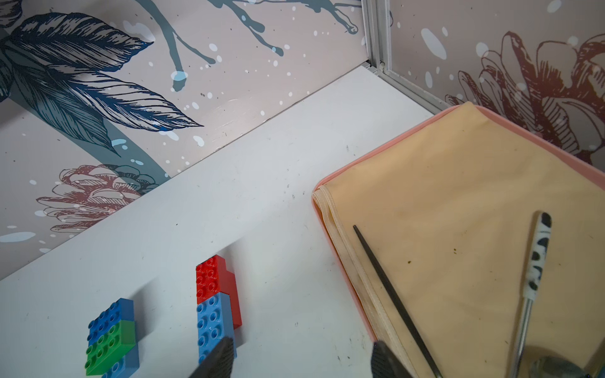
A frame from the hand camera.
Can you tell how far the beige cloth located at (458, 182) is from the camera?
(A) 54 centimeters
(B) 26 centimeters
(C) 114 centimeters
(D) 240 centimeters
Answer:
B
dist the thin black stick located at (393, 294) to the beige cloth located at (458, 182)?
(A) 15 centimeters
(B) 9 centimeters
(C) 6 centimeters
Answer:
A
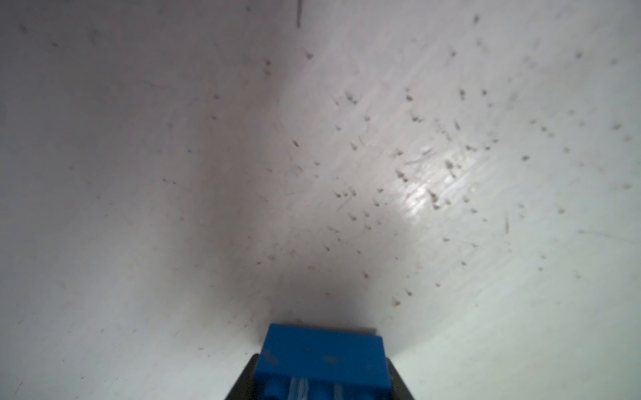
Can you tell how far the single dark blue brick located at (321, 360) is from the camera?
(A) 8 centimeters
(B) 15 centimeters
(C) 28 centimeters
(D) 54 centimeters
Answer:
A
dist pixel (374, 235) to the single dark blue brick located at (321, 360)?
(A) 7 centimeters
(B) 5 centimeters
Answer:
B
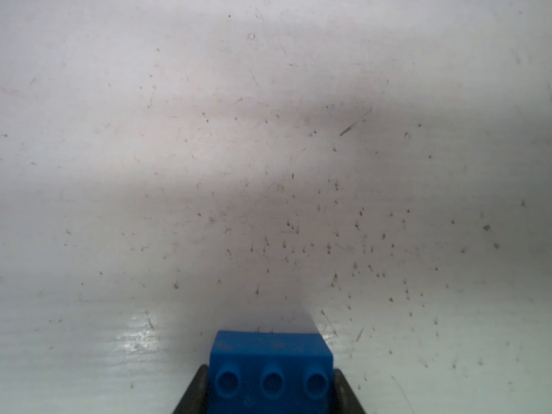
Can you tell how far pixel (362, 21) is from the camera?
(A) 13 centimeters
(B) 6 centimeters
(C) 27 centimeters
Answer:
A
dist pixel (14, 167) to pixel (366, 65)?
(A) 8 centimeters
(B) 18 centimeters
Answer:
B
